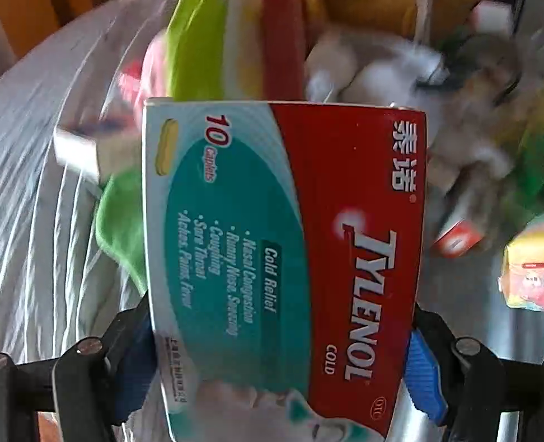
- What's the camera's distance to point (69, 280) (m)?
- 0.252 metres
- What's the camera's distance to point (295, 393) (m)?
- 0.089 metres
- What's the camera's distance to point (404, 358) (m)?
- 0.087 metres
